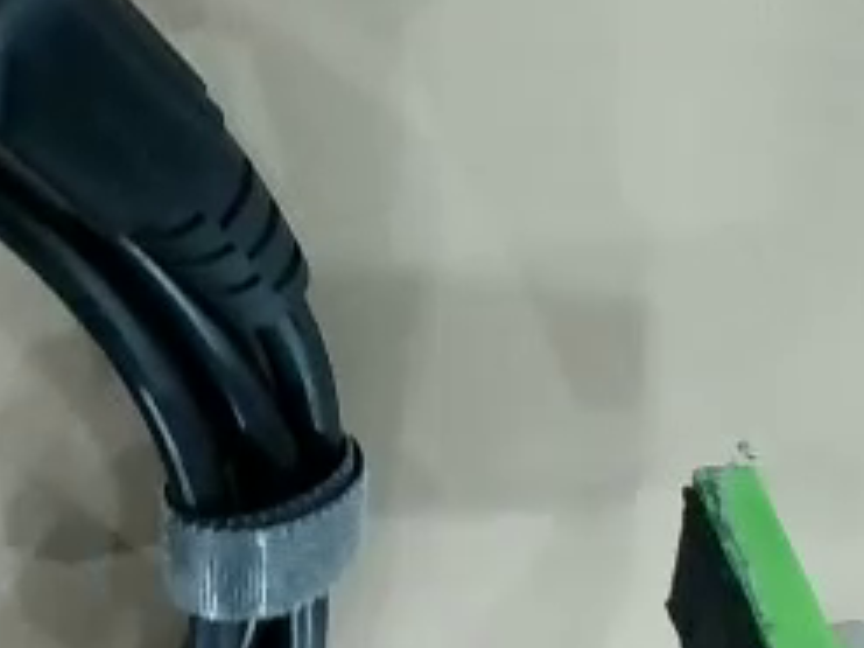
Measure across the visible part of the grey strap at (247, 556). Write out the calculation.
Real size: about 2.3 cm
Edges: (168, 586), (362, 515)
Apparent size = sqrt((362 - 168)^2 + (586 - 515)^2) = 207 px
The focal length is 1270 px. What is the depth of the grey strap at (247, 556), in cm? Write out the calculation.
Depth = focal length * real size / apparent size = 1270 * 2.3 / 207 = 14.1 cm
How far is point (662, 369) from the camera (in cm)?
15.5
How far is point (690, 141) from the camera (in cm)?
14.5
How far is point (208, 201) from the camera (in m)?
0.115
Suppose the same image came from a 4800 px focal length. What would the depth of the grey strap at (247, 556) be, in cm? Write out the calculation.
Depth = focal length * real size / apparent size = 4800 * 2.3 / 207 = 53.3 cm
